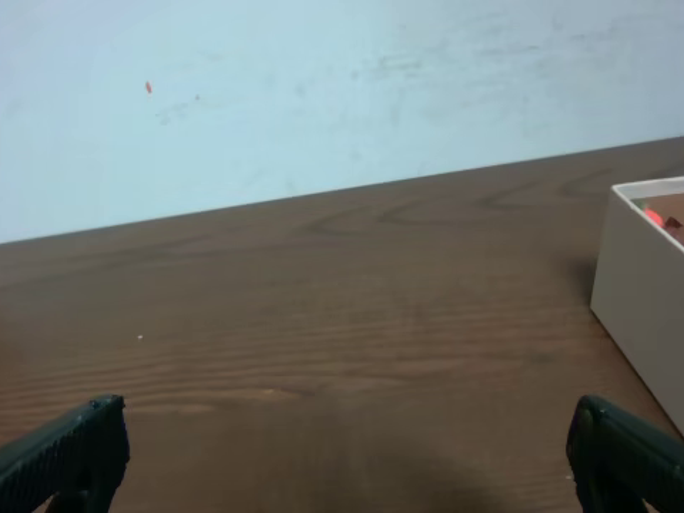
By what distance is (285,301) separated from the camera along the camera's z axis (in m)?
0.420

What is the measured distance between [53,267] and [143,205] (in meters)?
0.129

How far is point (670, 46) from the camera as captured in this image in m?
0.534

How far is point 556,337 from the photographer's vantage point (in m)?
0.333

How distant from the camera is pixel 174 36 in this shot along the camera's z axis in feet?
1.664

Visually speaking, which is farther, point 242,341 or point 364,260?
point 364,260

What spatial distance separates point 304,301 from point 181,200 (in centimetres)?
28.4

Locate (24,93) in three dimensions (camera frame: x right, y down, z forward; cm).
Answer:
(-36.9, -19.0, 53.3)

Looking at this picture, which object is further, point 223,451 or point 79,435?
point 223,451

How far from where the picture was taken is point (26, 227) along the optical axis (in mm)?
620

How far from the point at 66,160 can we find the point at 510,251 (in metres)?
0.535

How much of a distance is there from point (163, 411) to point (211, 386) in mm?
37

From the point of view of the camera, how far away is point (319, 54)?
522mm

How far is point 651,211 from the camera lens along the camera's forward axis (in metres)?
0.299

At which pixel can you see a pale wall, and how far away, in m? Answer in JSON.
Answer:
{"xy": [309, 87], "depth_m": 0.539}

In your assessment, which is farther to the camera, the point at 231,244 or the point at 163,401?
the point at 231,244

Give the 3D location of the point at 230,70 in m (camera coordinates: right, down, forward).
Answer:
(-0.128, -0.212, 0.527)

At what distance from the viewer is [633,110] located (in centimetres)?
57.2
